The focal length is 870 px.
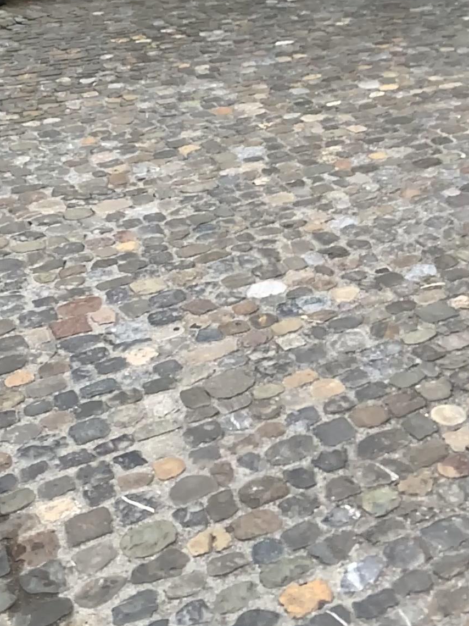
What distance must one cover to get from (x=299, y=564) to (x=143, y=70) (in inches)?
140

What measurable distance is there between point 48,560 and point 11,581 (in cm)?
8

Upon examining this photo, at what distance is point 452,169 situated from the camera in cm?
372

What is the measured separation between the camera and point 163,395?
8.06ft

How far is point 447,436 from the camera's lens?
7.40 ft

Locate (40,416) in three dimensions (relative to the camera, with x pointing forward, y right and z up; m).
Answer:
(2.41, -0.52, -0.27)

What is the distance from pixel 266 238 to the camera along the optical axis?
321cm

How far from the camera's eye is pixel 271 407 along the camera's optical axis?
2.39 metres

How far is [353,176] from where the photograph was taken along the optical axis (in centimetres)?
367

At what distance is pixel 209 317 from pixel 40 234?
884mm

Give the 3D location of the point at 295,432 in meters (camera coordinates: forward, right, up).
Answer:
(2.30, 0.16, -0.31)

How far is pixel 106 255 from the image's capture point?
124 inches

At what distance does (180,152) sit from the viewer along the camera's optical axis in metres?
3.91

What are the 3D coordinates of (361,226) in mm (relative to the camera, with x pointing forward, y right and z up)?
(3270, 480, 326)

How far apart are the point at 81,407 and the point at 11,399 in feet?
0.67

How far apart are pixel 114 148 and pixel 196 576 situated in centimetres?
245

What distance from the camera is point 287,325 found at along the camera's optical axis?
272cm
